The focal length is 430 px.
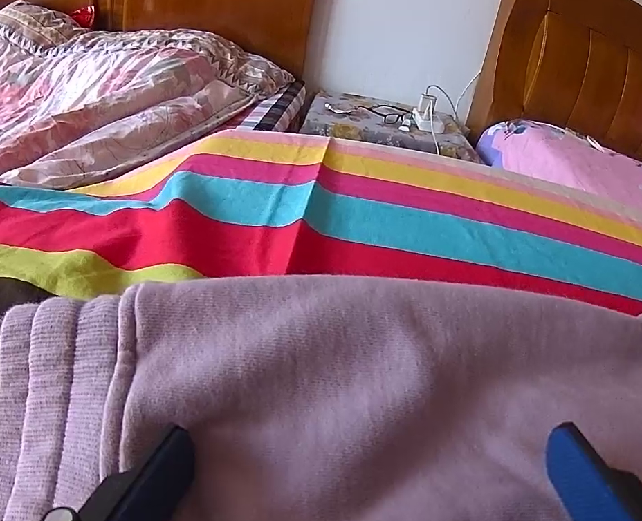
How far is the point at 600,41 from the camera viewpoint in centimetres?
109.1

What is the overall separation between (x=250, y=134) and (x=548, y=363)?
0.36m

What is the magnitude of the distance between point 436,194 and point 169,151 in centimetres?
65.2

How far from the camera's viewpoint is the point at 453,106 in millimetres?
1437

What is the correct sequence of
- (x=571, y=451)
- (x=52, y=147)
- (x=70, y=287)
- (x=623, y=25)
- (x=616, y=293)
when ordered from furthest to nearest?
1. (x=623, y=25)
2. (x=52, y=147)
3. (x=616, y=293)
4. (x=70, y=287)
5. (x=571, y=451)

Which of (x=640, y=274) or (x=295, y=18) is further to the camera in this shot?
(x=295, y=18)

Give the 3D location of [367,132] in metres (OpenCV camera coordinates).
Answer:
(0.118, -0.351, 1.125)

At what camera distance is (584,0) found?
104.4 centimetres

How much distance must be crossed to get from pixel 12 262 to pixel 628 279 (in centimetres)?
46.8

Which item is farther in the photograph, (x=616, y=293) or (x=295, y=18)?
(x=295, y=18)

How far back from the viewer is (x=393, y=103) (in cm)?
140.2

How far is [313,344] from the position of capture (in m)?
0.13

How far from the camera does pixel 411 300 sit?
0.15 meters

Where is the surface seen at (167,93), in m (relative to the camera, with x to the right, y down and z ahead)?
(-0.381, -0.412, 0.945)

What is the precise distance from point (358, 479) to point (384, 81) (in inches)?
59.25

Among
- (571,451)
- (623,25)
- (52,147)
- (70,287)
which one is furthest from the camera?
(623,25)

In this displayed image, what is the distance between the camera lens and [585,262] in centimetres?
31.1

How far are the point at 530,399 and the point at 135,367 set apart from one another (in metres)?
0.14

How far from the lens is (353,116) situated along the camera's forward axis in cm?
121.8

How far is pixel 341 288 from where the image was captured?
148mm

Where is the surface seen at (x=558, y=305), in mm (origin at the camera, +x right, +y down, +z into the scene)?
(110, 19, 176)
